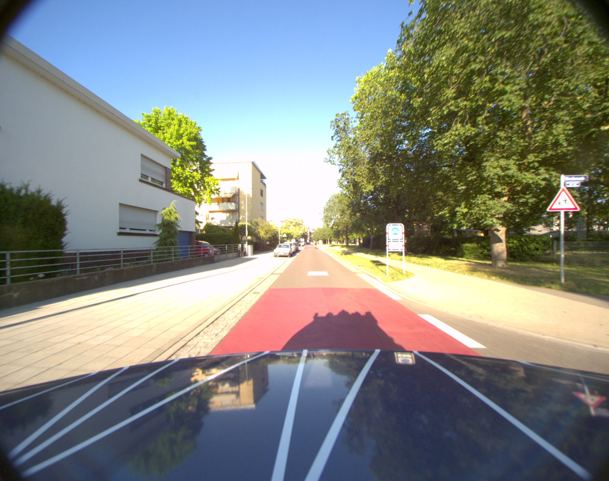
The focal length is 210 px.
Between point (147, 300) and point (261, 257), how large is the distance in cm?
1510

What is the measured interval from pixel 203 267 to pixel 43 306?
7945 mm

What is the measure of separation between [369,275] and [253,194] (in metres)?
31.2

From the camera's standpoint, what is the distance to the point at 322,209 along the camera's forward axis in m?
48.1

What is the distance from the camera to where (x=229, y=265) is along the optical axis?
14.7 meters

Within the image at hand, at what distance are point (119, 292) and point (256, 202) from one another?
33.8 m

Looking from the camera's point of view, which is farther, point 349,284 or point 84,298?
point 349,284

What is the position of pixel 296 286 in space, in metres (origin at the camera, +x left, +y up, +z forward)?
(0.36, -1.70, 8.42)

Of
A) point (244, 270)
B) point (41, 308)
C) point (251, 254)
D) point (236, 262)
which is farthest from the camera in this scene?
point (251, 254)

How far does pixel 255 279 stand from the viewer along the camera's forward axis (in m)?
9.89

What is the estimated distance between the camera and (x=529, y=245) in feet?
36.1

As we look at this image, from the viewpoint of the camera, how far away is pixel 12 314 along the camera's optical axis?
4686mm

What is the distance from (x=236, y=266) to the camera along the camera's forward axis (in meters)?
14.1

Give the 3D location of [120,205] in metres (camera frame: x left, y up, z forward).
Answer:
(9.38, 1.88, 10.82)

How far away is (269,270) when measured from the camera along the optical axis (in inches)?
516

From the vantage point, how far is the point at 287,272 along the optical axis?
12.4 m

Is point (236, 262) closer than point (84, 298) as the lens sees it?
No

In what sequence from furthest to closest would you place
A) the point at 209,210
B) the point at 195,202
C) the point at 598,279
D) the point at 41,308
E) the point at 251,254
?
the point at 209,210 → the point at 251,254 → the point at 195,202 → the point at 598,279 → the point at 41,308

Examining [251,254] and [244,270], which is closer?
[244,270]

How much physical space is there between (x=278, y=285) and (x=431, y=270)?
7.74 meters

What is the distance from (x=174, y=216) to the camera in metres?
12.2

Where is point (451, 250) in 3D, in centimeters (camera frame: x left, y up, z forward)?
(-1066, -53, 1566)

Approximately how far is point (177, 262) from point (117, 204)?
163 inches
